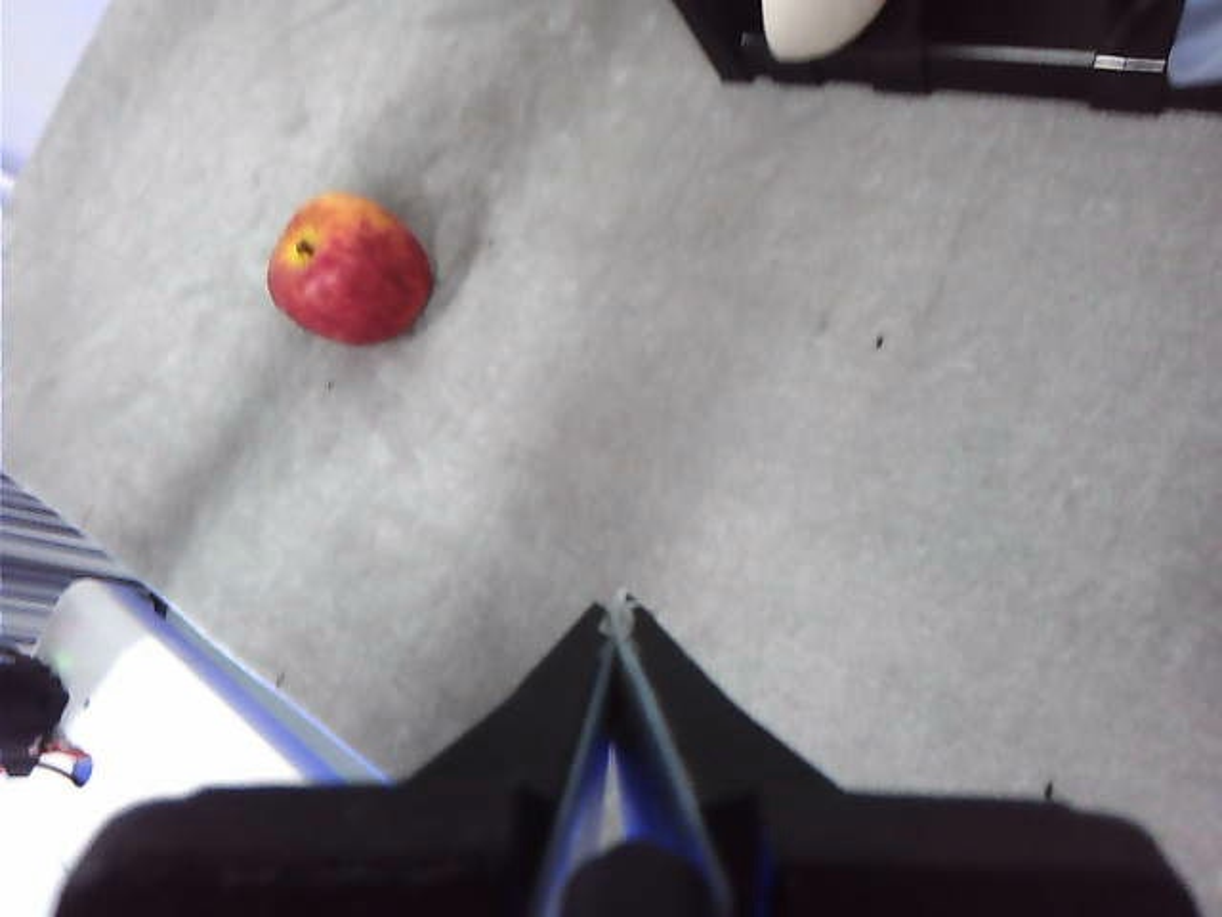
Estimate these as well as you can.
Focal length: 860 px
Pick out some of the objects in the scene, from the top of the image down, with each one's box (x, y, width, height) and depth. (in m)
- black tray: [674, 0, 548, 113]; 0.299 m
- red apple: [267, 193, 166, 151]; 0.410 m

